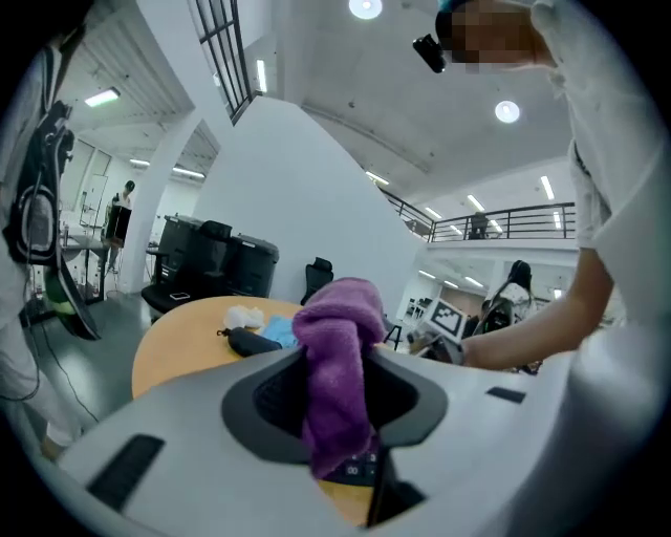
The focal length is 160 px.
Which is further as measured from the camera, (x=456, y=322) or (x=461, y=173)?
(x=461, y=173)

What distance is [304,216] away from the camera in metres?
2.36

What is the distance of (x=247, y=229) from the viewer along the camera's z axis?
2.15m

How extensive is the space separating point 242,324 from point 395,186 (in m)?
7.04

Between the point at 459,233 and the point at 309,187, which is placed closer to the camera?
the point at 309,187

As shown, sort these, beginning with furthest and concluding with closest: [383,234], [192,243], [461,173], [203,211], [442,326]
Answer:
1. [461,173]
2. [383,234]
3. [203,211]
4. [192,243]
5. [442,326]

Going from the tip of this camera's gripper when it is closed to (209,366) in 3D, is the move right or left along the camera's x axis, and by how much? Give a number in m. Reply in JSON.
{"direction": "left", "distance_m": 0.306}

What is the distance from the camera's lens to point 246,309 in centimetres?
53.1

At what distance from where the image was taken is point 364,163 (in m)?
5.40

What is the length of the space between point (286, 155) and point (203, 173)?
8.621 feet

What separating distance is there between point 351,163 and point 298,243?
1703mm

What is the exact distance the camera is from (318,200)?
7.833ft

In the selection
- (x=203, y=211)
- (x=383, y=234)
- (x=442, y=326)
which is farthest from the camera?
(x=383, y=234)

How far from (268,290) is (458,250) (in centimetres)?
438.5

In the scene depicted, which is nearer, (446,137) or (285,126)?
(285,126)

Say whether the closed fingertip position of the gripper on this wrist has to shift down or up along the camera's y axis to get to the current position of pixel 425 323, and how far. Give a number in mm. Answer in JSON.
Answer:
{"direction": "down", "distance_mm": 37}

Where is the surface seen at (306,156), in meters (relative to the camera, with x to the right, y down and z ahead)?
(-0.431, -1.803, 2.247)

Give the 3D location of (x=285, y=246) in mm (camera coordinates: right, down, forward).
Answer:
(-721, -308, 2329)

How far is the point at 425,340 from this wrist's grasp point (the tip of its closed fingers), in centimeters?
19.6

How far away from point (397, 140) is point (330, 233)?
170.40 inches

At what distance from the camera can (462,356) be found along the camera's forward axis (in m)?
0.17

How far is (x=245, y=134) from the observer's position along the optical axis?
1955 millimetres

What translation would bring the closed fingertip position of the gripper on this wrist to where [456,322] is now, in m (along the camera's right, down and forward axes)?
(0.191, 0.036, 0.099)

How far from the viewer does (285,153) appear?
2.16 m

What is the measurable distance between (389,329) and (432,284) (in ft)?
17.79

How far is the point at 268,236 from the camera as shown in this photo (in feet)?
7.37

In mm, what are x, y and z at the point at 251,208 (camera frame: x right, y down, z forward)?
(-1231, -889, 2134)
